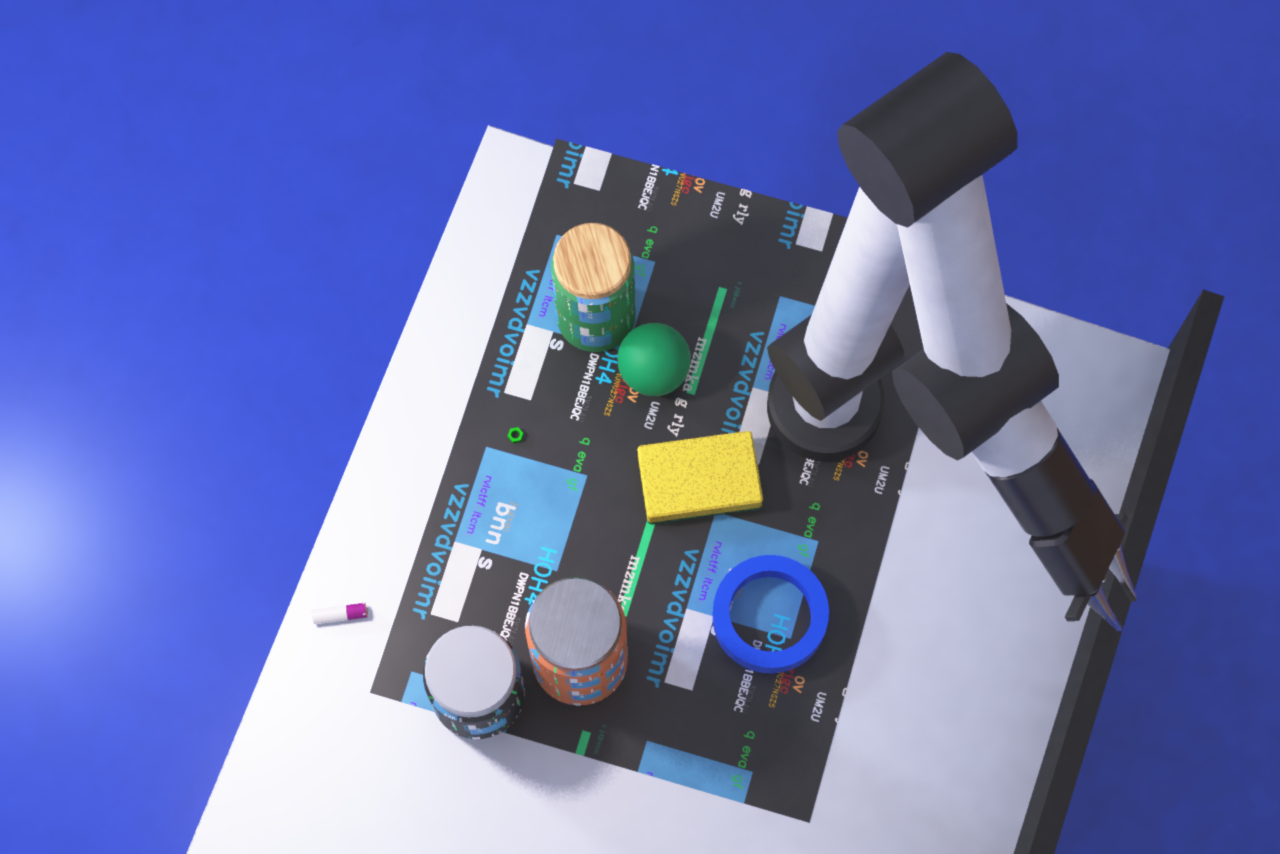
Grasp planning: width of the ball?
(1) 0.07 m (2) 0.14 m
(1)
Grasp planning: width of the sponge?
(1) 0.27 m (2) 0.14 m (3) 0.07 m
(3)
Grasp planning: width of the jar located at column 474, row 682?
(1) 0.08 m (2) 0.14 m (3) 0.23 m
(1)
How far off is the sponge located at column 700, row 477 from the ball located at column 654, row 359?
(1) 0.17 m (2) 0.12 m
(2)
How far into the scene is the jar located at column 474, row 682, counting from the camera?
(1) 1.05 m (2) 4.20 m (3) 2.10 m (4) 0.53 m
(3)
